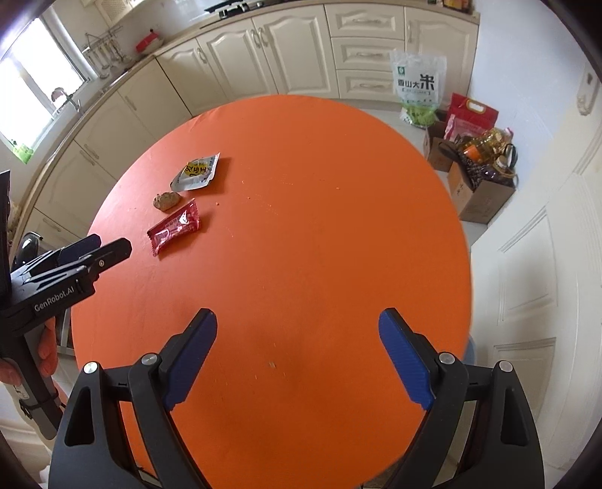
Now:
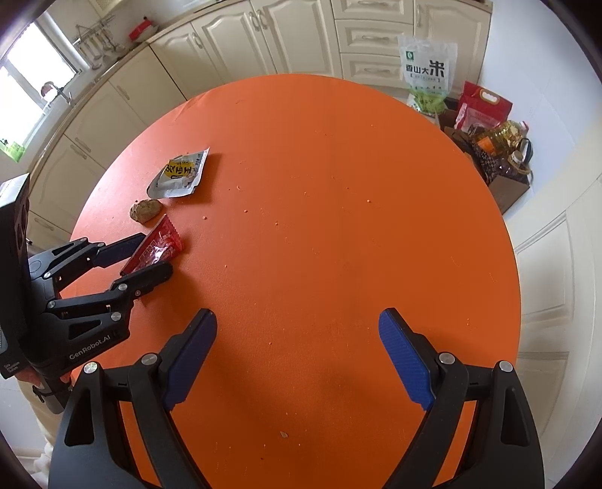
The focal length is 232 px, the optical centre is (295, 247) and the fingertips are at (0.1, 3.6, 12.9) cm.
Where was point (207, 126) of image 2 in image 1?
[218, 136]
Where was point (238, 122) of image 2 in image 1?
[244, 135]
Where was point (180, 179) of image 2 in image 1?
[197, 176]
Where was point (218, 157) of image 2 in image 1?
[228, 160]
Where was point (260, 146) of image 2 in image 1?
[261, 153]
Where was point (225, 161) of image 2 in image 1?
[234, 163]
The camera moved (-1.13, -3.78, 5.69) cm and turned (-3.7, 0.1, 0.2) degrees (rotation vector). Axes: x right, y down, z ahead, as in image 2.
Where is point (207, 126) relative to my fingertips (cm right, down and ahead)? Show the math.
Match in image 1: (218, 136)
Lens distortion: too large to triangulate
Depth ≈ 21.6 cm
Right of the camera ≈ -9.6 cm
Down from the camera ≈ -13.3 cm
From the fingertips = (right, down, depth) - fingertips = (-9.6, -13.3, 21.6) - (0.1, 3.6, 12.9) = (-9.7, -16.9, 8.7) cm
Between the fingers? no
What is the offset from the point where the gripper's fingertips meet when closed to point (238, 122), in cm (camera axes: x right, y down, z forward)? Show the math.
Match in image 1: (244, 135)
Lens distortion: too large to triangulate
Depth ≈ 20.4 cm
Right of the camera ≈ -5.7 cm
Down from the camera ≈ -12.5 cm
From the fingertips = (right, down, depth) - fingertips = (-5.7, -12.5, 20.4) - (0.1, 3.6, 12.9) = (-5.8, -16.1, 7.5) cm
Between the fingers? no
